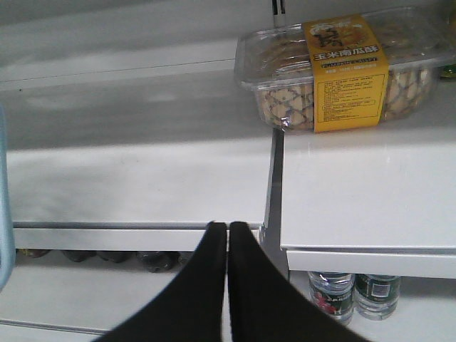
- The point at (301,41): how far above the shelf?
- About 8.5 cm.
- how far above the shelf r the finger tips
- About 16.6 cm.
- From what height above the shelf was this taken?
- About 26.6 cm.
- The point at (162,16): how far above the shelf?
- About 9.4 cm.
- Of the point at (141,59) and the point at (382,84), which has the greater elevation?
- The point at (382,84).
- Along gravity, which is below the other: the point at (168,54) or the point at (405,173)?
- The point at (405,173).
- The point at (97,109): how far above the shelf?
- About 0.0 cm.
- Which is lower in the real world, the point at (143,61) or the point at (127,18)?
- The point at (143,61).
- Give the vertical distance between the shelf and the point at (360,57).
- About 8.3 cm.
